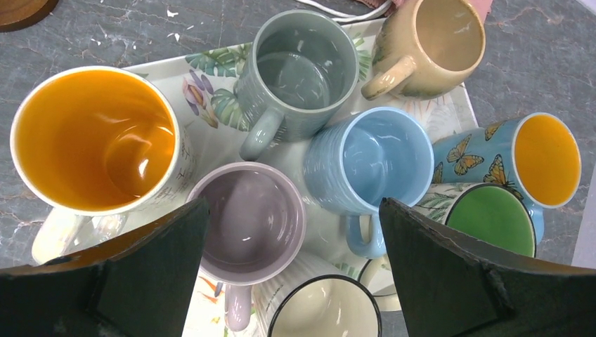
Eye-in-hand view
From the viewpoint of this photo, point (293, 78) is 13 inches away.
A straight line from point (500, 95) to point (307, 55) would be 11 inches long.
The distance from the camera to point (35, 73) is 11 inches.
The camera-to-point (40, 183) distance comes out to 6 inches.
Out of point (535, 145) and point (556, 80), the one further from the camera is point (556, 80).
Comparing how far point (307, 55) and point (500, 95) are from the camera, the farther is point (500, 95).
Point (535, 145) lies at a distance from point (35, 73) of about 19 inches.
